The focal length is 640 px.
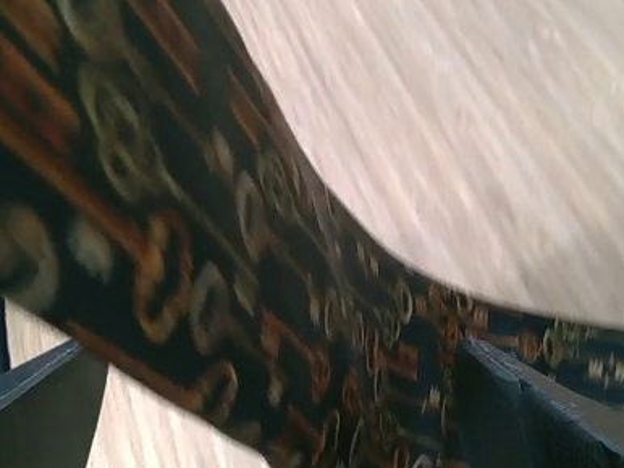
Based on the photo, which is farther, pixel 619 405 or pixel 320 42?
pixel 320 42

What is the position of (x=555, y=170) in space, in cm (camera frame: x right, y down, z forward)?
(9.8, -2.5, 26.0)

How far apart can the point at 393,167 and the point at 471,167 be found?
3.4 centimetres

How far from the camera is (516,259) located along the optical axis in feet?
0.82

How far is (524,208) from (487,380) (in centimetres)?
15.3

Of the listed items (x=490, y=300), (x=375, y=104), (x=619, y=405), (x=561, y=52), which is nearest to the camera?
(x=619, y=405)

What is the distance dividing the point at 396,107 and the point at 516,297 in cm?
10.9

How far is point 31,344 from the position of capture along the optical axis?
0.32 meters

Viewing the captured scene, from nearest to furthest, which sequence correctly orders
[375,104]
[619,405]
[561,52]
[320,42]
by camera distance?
[619,405], [561,52], [375,104], [320,42]

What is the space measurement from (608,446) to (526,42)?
249 mm

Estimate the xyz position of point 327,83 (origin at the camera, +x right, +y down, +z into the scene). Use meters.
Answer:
(0.007, -0.075, 0.324)

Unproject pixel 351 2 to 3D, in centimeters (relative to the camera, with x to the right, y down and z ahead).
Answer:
(2.0, -12.1, 34.3)

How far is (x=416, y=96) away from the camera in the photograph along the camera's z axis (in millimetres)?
301

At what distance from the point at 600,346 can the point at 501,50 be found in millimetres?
143

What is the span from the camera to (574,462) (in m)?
0.08

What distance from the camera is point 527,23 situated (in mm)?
297

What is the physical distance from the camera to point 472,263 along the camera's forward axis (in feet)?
0.84

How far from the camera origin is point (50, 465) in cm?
9.4

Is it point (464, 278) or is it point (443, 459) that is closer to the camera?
point (443, 459)

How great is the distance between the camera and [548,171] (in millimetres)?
261

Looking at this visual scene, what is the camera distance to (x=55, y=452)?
9.5cm

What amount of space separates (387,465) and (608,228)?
122mm
